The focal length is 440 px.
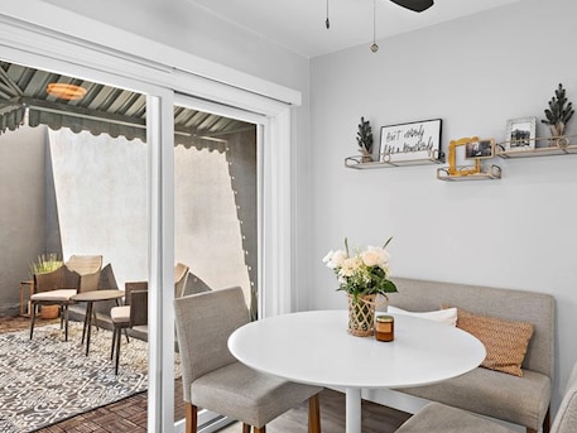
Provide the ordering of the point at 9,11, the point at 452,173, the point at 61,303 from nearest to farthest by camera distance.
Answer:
the point at 9,11
the point at 61,303
the point at 452,173

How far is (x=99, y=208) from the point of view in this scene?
233 centimetres

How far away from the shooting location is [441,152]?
2.77 metres

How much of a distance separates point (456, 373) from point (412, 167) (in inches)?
67.6

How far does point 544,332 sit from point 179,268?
2114mm

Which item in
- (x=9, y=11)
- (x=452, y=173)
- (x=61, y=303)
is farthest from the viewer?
(x=452, y=173)

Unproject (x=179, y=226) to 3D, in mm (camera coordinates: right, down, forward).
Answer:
(-653, 60, 2693)

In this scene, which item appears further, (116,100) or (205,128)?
(205,128)

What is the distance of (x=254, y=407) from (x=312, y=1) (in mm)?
2226

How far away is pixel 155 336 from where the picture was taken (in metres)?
2.49

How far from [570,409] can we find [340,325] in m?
1.06

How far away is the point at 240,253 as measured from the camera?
3.14 metres

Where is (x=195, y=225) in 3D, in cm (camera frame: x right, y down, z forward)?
(-58, 5, 279)

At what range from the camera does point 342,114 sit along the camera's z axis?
3.29m

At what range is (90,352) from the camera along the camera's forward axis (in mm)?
2325

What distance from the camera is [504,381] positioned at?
84.4 inches

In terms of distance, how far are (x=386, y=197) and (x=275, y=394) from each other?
1.56m

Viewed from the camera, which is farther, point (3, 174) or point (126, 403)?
point (126, 403)

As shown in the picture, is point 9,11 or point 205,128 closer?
point 9,11

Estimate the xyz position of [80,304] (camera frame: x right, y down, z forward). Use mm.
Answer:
(-1052, 448, 2294)

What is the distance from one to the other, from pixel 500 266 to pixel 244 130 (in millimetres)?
1938

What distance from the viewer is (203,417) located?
279 cm

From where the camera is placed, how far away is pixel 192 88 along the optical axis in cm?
261
